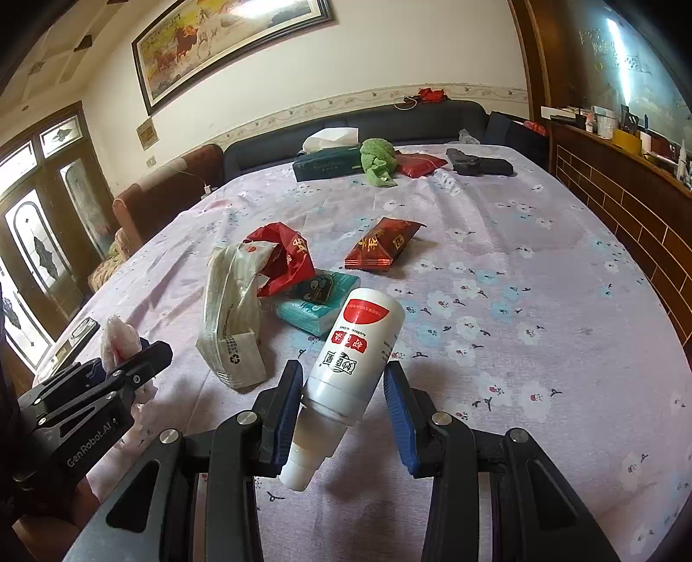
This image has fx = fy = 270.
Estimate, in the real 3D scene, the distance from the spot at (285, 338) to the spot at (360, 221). Just about 189mm.
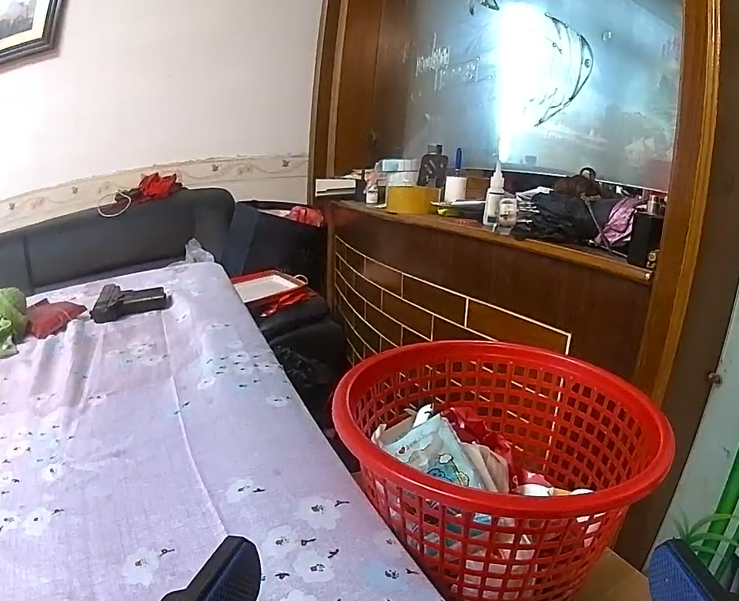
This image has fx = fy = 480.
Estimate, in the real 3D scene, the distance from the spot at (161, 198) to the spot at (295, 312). Just about 828mm.
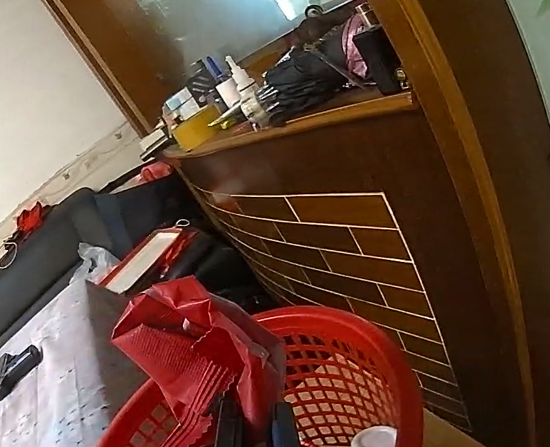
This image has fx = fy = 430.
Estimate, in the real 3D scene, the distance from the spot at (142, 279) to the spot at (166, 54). Just about 681mm.
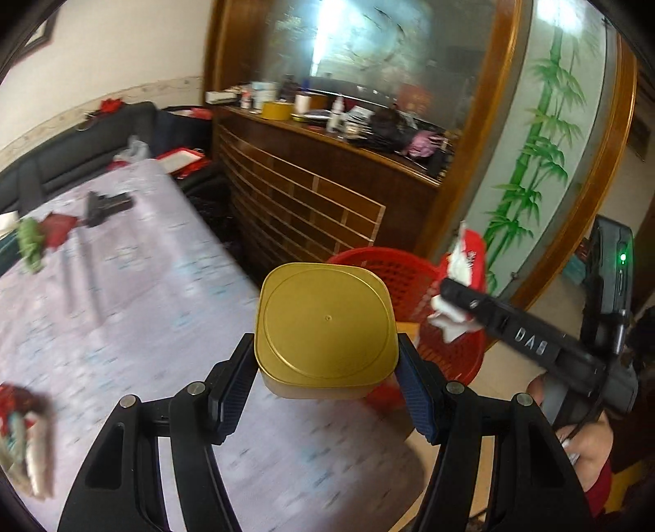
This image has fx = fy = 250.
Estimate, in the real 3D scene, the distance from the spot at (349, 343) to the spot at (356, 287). Just about 30mm.
